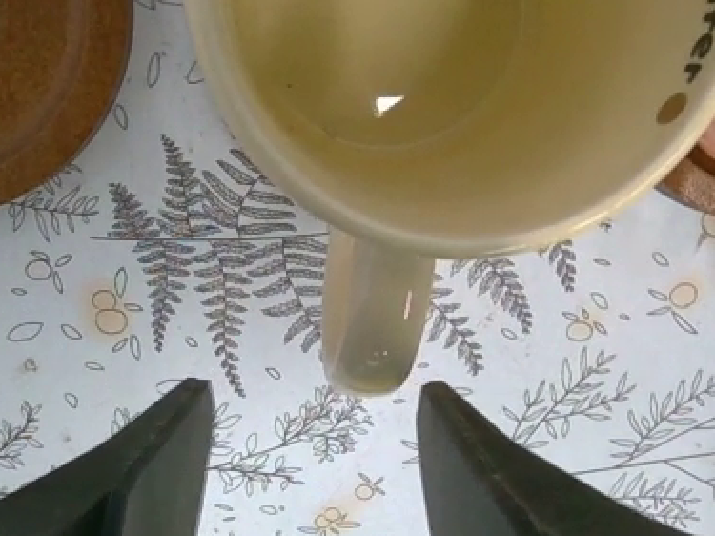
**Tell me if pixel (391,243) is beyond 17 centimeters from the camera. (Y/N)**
N

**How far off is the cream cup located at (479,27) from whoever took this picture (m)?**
Maybe 0.193 meters.

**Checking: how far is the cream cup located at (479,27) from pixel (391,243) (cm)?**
I'd say 10.5 centimeters.

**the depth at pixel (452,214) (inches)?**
Looks like 4.5 inches.

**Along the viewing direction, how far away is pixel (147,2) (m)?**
0.190 meters.

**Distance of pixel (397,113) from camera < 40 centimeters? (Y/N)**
Y

